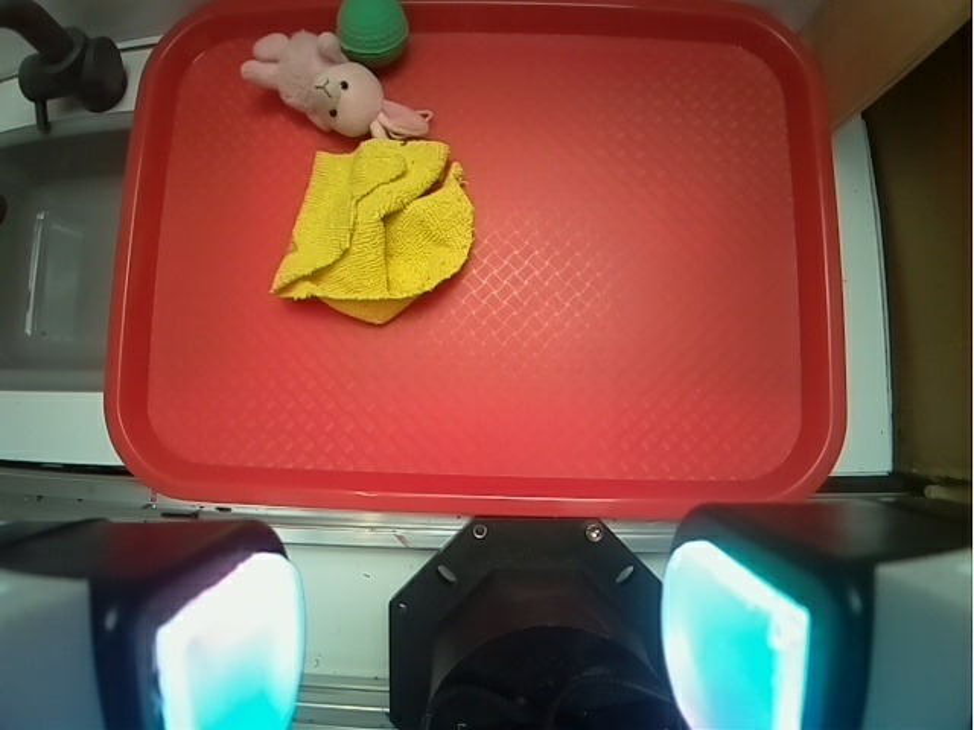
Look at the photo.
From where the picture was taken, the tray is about 268 millimetres away.
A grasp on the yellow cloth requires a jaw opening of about 91 millimetres.
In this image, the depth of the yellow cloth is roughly 260 millimetres.
